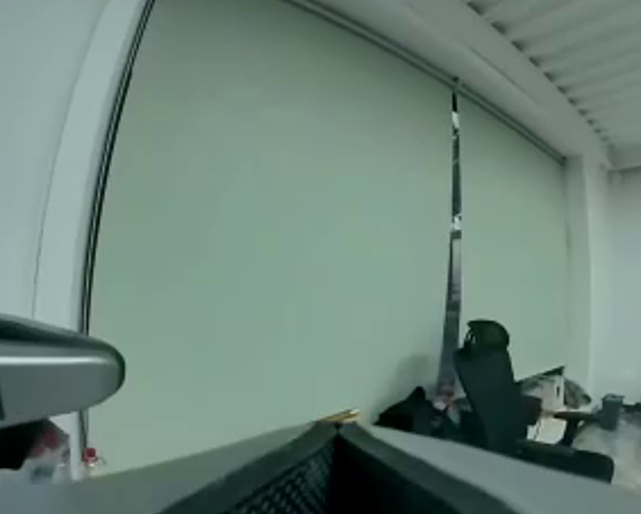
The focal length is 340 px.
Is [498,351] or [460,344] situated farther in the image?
[460,344]

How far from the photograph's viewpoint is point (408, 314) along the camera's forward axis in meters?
1.74

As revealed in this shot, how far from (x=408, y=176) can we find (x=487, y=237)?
77.0cm

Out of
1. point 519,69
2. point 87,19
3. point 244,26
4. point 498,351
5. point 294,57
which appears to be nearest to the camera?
point 87,19

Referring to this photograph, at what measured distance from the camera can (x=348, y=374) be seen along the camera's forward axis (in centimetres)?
152.9

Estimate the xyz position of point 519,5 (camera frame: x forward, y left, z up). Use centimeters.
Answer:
(161.3, -118.6, 153.0)

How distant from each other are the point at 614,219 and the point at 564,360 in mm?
1836

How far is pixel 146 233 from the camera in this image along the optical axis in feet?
3.65

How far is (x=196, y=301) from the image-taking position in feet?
3.92

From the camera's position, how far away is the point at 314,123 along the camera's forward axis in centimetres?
149.5

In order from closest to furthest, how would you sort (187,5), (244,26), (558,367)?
(187,5) < (244,26) < (558,367)

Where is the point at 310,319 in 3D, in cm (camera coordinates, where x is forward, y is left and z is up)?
(143.7, 4.4, -26.4)

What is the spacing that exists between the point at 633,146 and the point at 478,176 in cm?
268.3

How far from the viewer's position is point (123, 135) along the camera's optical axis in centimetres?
107.4

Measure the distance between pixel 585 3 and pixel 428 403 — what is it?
2.45 meters

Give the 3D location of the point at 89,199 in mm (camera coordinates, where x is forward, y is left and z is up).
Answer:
(993, 743, 185)

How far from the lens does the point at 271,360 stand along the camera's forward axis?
133.5 cm

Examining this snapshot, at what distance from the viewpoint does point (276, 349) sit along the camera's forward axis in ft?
4.43

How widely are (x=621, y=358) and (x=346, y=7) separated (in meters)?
4.17

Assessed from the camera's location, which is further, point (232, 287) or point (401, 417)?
point (401, 417)

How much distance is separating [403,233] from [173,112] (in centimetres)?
120.7

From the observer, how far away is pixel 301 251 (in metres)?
1.43
